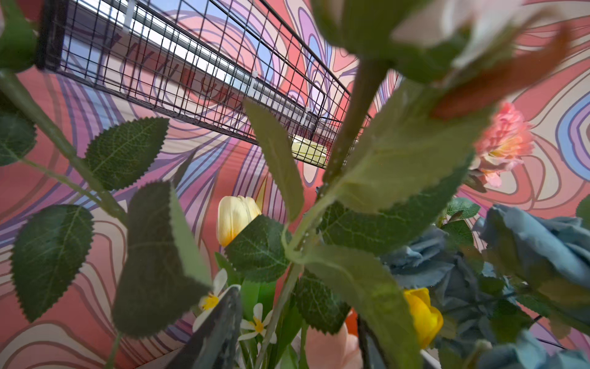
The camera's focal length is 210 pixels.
**Question:** nearer the camera? pixel 515,181 or pixel 237,17
Return JSON.
**Answer:** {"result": "pixel 237,17"}

**Question:** Who's closer to the camera, pixel 177,160 or pixel 231,143? Return JSON.
**Answer:** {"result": "pixel 177,160"}

**Question:** depth from camera for pixel 162,128
Use meters. Return JSON.
**Answer:** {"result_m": 0.114}

